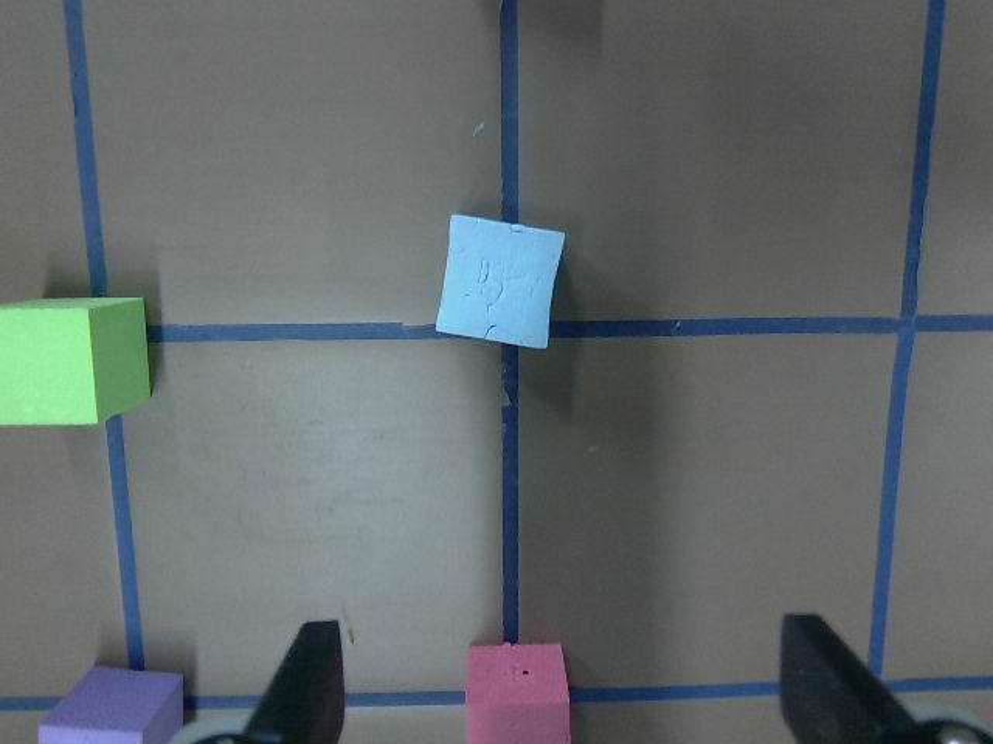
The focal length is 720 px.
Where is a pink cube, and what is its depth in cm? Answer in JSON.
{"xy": [515, 688], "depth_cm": 42.1}
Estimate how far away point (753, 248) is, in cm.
42.7
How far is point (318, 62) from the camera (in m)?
0.403
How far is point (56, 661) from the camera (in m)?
0.460
